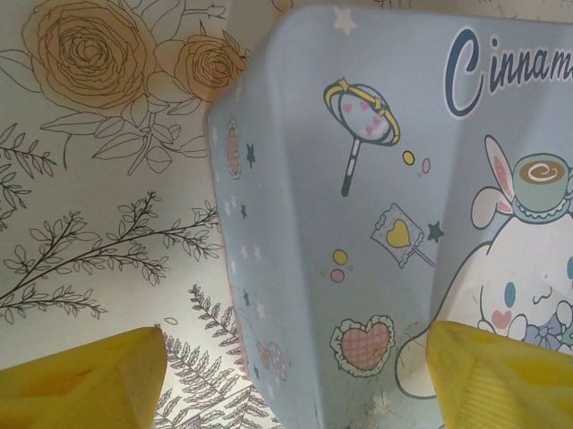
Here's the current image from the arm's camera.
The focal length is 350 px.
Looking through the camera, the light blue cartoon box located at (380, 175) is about 8.4 cm away.
